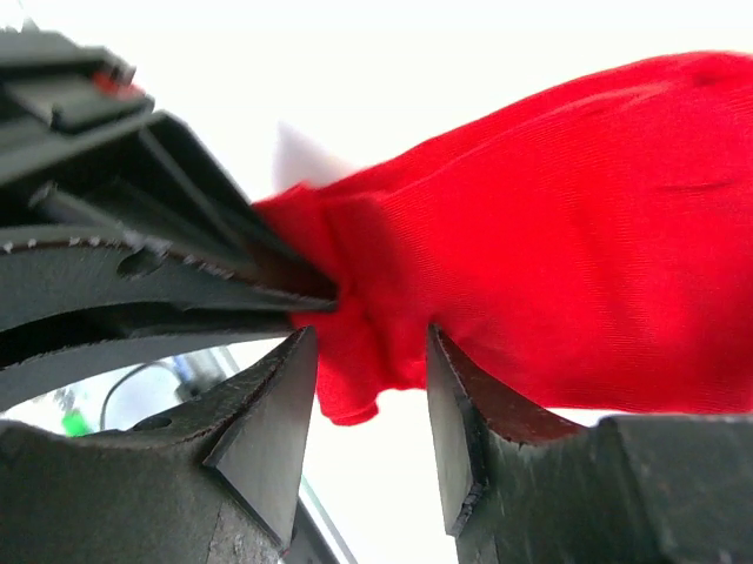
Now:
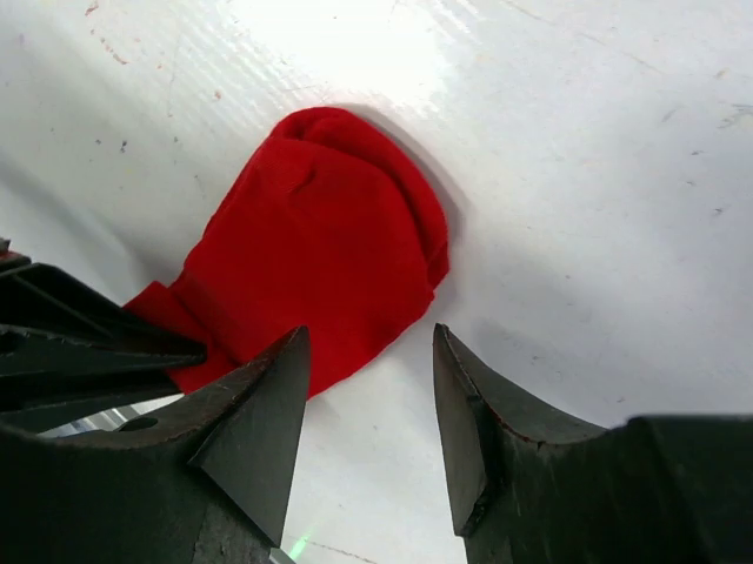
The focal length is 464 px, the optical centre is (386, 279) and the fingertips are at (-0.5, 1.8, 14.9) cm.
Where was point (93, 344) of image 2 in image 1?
[231, 274]
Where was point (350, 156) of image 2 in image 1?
out of view
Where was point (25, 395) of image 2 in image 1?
[132, 321]
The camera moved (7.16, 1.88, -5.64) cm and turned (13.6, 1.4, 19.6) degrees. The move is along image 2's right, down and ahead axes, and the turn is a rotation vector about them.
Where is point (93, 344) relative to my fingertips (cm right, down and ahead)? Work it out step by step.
Match in image 1: (231, 274)
Lens distortion: small
Corrected for the turn = (231, 274) rotated by (-13.6, -1.4, -19.6) degrees = (239, 442)
Shift in x = 239 - 93 = 146 px
Pixels from centre = 239 - 386 = -147 px
Depth = (focal length × move right - pixels from centre × move ahead) / shift = (464 × 7.16 - (-147) × (-5.64)) / 146 = (3322.24 - 829.08) / 146 = 2493.16 / 146 = 17.1 cm
Right of the camera = (x - centre x) × depth / focal length = (93 - 386) × 17.1 / 464 = -10.8 cm
Down from the camera = (y - centre y) × depth / focal length = (344 - 279) × 17.1 / 464 = 2.4 cm
Offset = (right, down, depth) - fingertips = (-10.8, 2.4, 17.1) - (-0.5, 1.8, 14.9) = (-10.3, 0.6, 2.2) cm
If I closed now, would that point be between the fingertips? no
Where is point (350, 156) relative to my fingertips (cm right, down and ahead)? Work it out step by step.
Match in image 1: out of view, so can't triangulate
Depth by eye ≈ 14.6 cm
Right of the camera = (x - centre x) × depth / focal length = (350 - 386) × 14.6 / 464 = -1.1 cm
Down from the camera = (y - centre y) × depth / focal length = (156 - 279) × 14.6 / 464 = -3.9 cm
Offset = (right, down, depth) - fingertips = (-1.1, -3.9, 14.6) - (-0.5, 1.8, 14.9) = (-0.6, -5.7, -0.3) cm
If I closed now, would that point be between the fingertips? no
